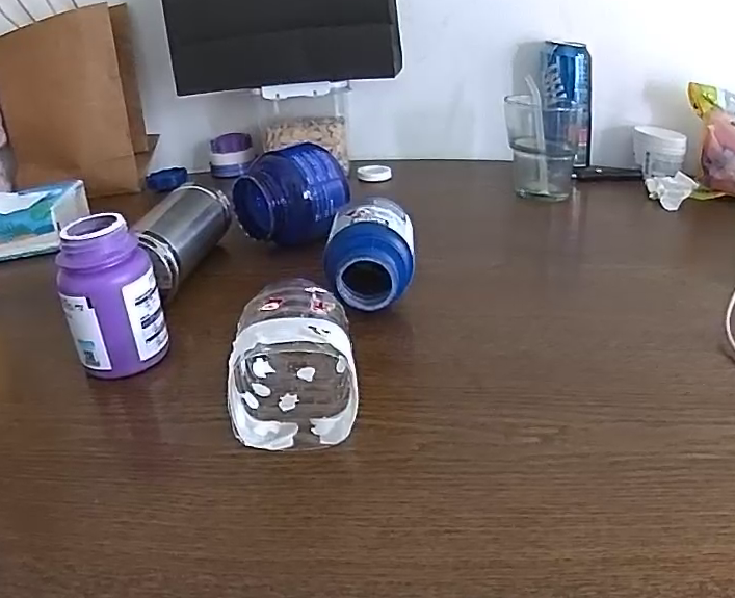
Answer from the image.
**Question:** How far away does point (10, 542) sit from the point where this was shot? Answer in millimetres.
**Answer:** Close to 268 millimetres.

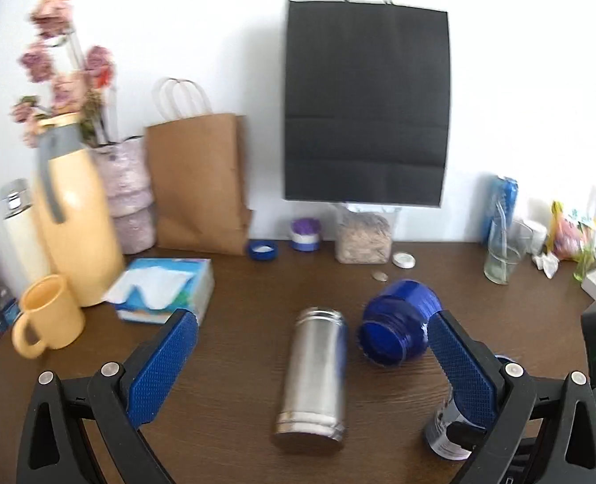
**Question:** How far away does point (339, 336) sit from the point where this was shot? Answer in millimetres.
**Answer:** Close to 269 millimetres.

